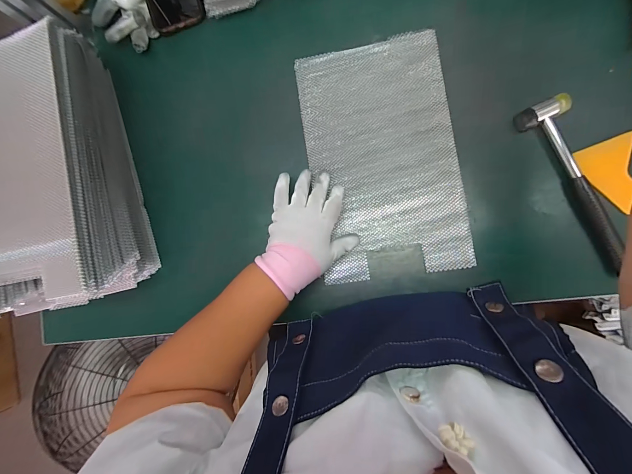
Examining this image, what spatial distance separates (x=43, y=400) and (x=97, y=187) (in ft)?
1.78

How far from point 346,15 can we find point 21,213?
24.96 inches

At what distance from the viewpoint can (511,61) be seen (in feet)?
1.48

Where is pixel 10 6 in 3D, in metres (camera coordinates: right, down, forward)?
(-0.398, -0.301, 0.395)

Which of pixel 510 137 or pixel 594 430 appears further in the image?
pixel 510 137

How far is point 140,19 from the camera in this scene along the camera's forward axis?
0.45m

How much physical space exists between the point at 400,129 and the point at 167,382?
42.0cm

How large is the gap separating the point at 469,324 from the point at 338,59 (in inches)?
15.38

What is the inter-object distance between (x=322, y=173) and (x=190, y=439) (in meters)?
0.33

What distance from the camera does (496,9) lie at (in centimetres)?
44.0

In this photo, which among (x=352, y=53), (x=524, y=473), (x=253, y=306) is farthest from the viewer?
(x=352, y=53)

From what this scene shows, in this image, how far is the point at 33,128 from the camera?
552mm

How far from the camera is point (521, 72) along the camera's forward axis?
17.72 inches

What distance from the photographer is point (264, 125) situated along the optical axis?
1.537 ft

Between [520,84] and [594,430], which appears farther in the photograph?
[520,84]

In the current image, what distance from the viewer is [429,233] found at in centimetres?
41.3

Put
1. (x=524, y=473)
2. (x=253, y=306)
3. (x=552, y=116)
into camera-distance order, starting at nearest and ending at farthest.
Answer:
(x=524, y=473)
(x=253, y=306)
(x=552, y=116)

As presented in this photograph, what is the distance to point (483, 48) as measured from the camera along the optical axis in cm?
46.1

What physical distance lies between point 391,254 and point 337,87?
25.2cm

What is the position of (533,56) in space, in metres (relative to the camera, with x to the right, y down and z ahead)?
(0.315, -0.261, 0.440)

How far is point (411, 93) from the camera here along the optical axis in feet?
1.39

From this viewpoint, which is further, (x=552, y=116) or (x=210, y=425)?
(x=552, y=116)

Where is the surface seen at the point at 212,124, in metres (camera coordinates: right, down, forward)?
(-0.153, -0.167, 0.447)
